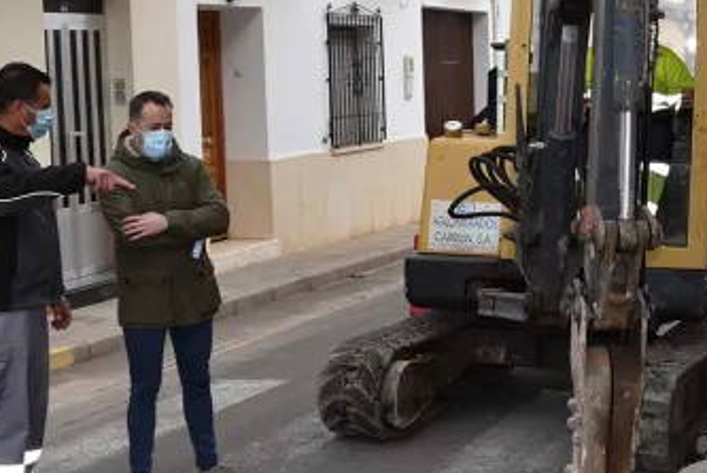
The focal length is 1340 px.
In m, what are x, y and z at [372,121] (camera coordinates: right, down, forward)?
(0.25, -1.47, 17.09)

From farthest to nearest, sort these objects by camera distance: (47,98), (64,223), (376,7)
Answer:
(376,7), (64,223), (47,98)

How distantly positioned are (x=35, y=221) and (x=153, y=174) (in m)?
0.57

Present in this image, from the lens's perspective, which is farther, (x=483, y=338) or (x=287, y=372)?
(x=287, y=372)

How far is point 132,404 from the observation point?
6.22 meters

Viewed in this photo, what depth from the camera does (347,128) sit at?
16.5m

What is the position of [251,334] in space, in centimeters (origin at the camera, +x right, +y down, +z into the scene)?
(-82, 79, 1094)

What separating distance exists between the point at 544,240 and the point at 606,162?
4.60ft

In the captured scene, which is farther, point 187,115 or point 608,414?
point 187,115

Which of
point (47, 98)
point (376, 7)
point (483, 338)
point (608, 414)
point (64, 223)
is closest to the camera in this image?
point (608, 414)

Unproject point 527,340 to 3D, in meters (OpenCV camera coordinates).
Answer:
(0.96, 0.57, 7.34)

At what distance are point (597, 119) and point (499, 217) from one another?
2.58 metres

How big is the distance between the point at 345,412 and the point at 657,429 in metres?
1.69

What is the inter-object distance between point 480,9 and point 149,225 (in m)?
15.0

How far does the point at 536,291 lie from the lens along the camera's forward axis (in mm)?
6096

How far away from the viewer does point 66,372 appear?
32.1ft

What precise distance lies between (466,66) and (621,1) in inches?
640

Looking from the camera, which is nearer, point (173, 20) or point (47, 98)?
point (47, 98)

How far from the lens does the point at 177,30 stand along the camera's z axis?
43.2 feet

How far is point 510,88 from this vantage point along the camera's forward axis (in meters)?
7.10

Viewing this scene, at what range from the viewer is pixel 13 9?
10954mm

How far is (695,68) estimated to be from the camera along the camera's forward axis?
22.2 ft

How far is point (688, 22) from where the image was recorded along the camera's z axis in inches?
270
